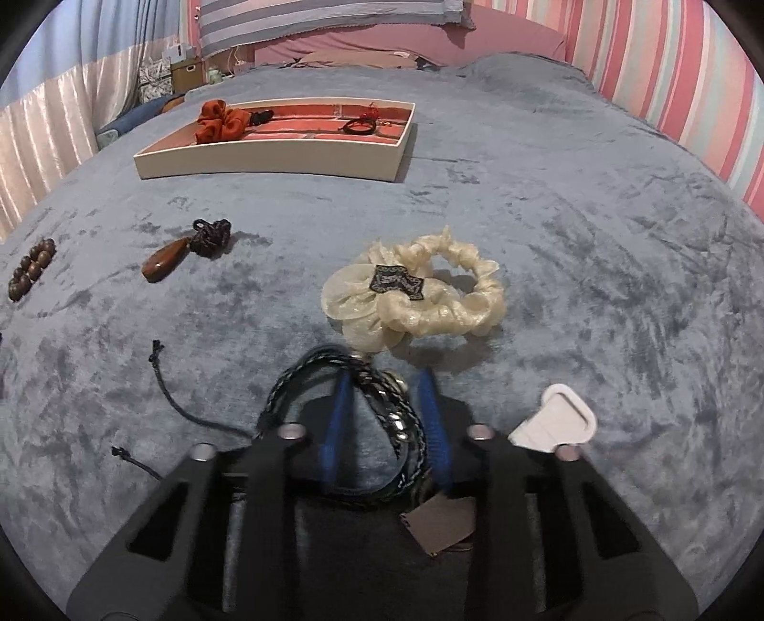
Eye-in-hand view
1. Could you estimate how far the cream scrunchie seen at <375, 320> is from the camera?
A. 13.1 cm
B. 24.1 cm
A
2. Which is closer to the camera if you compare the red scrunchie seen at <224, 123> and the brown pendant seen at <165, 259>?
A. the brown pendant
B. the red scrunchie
A
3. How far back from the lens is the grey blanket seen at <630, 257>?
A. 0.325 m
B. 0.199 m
B
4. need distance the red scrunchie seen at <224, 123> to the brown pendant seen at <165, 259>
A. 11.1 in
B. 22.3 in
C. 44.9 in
A
